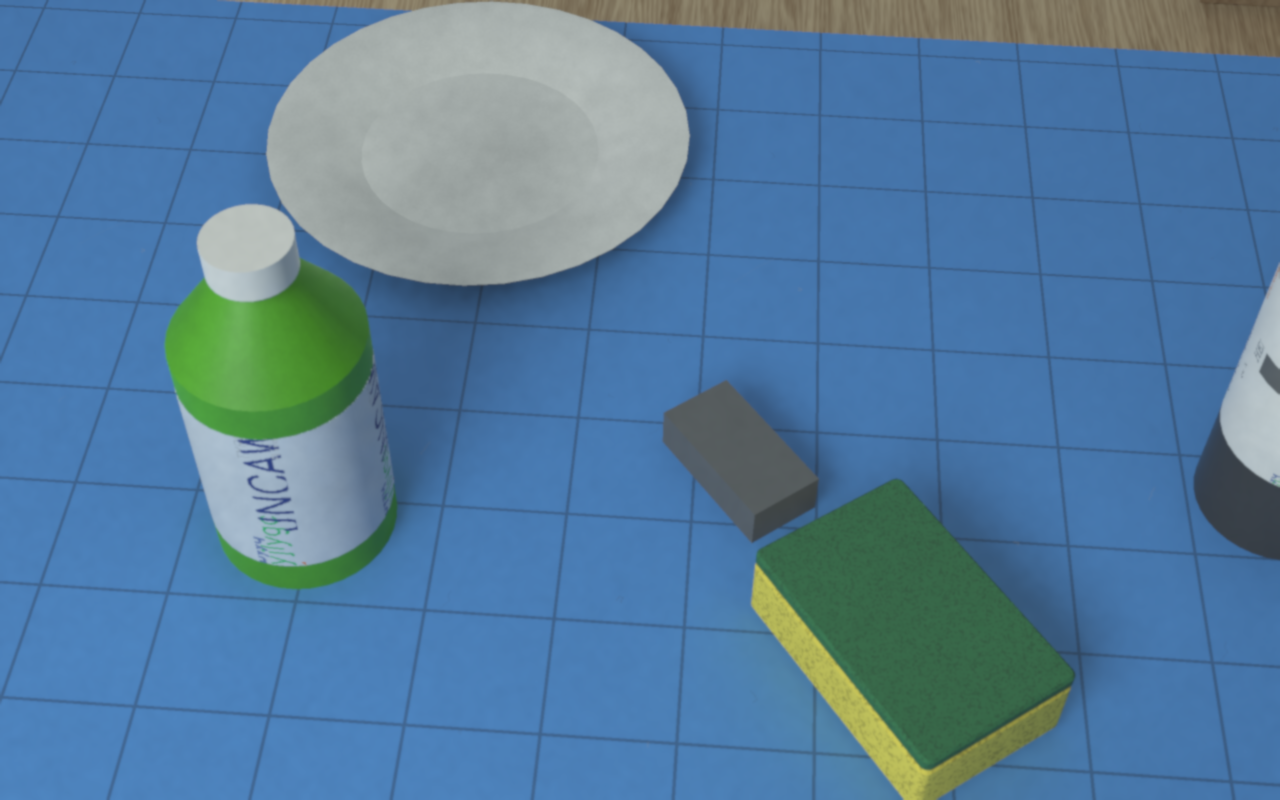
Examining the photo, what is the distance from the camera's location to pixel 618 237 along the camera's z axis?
0.741 m

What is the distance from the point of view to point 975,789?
23.43 inches

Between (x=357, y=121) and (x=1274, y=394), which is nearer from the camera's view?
(x=1274, y=394)

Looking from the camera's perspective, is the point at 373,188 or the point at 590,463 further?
the point at 373,188

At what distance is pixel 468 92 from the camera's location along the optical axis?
0.814m

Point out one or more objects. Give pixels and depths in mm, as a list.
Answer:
- block (739, 460): 661 mm
- bottle (282, 406): 566 mm

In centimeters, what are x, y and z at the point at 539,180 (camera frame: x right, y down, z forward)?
(-4.4, -9.6, 77.7)

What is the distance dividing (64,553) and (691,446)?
9.23 inches

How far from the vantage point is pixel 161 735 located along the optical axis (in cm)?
60.5

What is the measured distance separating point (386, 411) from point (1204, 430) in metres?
0.321

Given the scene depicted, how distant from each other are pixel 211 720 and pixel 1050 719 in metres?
0.286

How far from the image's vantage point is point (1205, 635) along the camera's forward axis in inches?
25.01

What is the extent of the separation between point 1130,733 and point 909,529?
10.2 centimetres

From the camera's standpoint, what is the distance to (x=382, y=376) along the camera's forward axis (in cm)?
70.9

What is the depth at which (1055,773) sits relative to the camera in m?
0.599

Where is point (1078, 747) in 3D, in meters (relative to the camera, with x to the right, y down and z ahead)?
(0.150, 0.119, 0.606)

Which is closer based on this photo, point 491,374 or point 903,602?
point 903,602

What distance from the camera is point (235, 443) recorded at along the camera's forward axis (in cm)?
58.0
